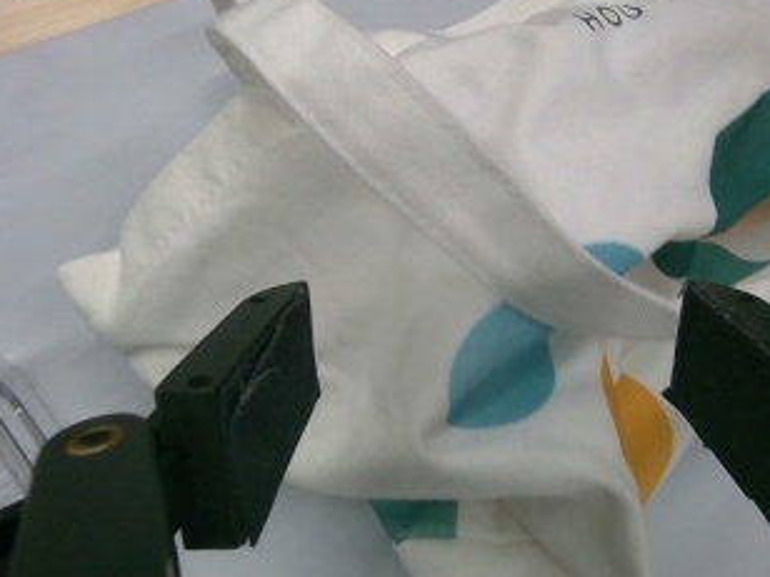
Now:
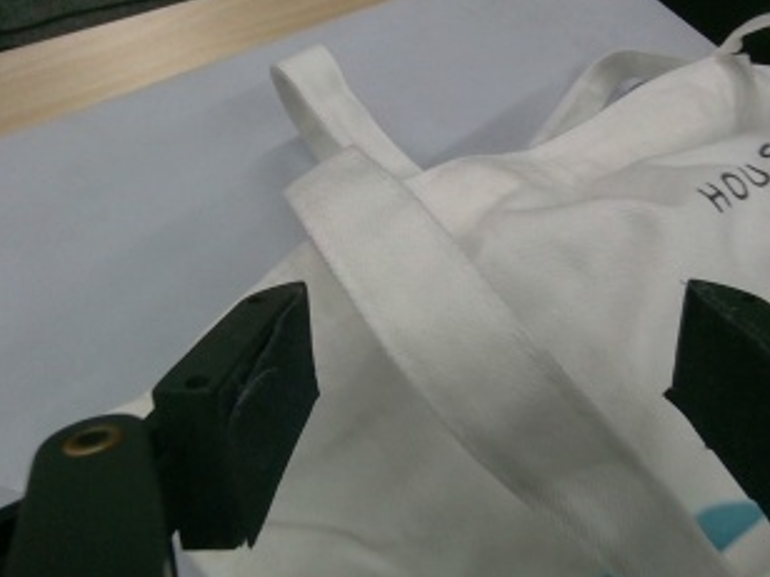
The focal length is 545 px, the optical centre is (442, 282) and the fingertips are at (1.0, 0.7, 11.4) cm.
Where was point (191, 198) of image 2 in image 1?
[140, 118]
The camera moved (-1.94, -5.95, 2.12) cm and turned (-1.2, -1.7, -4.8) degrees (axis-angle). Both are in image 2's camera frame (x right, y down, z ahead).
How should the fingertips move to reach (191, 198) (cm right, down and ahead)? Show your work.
Same point in image 1: (140, 118)
Lens distortion: small
Corrected for the turn = (140, 118) rotated by (1.2, 1.7, 4.8) degrees = (174, 84)
Shift in y = 84 - 198 = -114 px
Pixels from centre = 84 - 282 = -198 px
Depth = (focal length * move down - pixels from centre * move ahead) / shift = (545 * (-5.95) - (-198) * 2.12) / (-114) = (-3242.75 - (-419.76)) / (-114) = -2822.99 / (-114) = 24.8 cm
Right of the camera = (x - centre x) * depth / focal length = (191 - 442) * 24.8 / 545 = -11.4 cm
Down from the camera = (y - centre y) * depth / focal length = (198 - 282) * 24.8 / 545 = -3.8 cm
From the fingertips = (right, down, depth) - fingertips = (-11.4, -3.8, 24.8) - (1.0, 0.7, 11.4) = (-12.4, -4.5, 13.4) cm
Would the fingertips close on that exact spot? no
